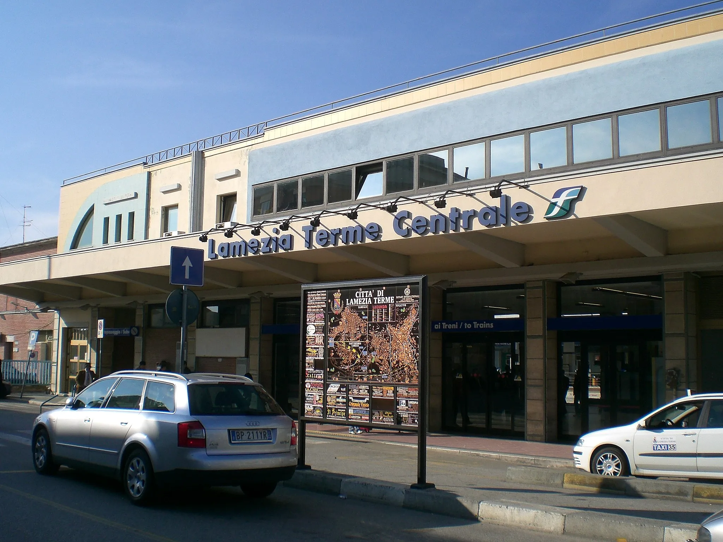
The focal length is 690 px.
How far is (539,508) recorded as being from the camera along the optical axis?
25.5ft

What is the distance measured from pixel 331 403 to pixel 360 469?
2841 mm

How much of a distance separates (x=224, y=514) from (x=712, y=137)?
36.0ft

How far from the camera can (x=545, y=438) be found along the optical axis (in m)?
16.7

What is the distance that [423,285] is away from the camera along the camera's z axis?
29.3 feet

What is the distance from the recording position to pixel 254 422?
8.49 meters

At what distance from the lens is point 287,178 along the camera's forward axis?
21453 mm

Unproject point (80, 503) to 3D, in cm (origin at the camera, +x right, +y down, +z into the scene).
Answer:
(-340, 282, 841)

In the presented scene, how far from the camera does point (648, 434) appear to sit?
36.1ft

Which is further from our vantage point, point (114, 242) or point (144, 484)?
point (114, 242)

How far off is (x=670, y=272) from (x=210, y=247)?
40.1 feet

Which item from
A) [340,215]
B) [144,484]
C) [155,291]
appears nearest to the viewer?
[144,484]

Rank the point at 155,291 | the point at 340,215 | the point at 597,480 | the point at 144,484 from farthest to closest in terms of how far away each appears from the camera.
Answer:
the point at 155,291 → the point at 340,215 → the point at 597,480 → the point at 144,484

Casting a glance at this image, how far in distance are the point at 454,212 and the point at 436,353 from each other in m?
5.51

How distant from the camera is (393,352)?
9.28 metres

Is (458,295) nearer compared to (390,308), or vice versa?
(390,308)

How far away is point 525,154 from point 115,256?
14.3m

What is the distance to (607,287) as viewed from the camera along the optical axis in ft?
54.1

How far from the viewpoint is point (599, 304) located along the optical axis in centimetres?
1658

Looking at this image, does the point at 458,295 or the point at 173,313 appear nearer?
the point at 173,313

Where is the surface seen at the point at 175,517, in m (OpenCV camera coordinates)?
(-2.10, 2.78, 7.82)

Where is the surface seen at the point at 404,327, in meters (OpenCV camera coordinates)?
(0.57, 0.74, 9.17)

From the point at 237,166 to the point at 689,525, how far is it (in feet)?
65.2
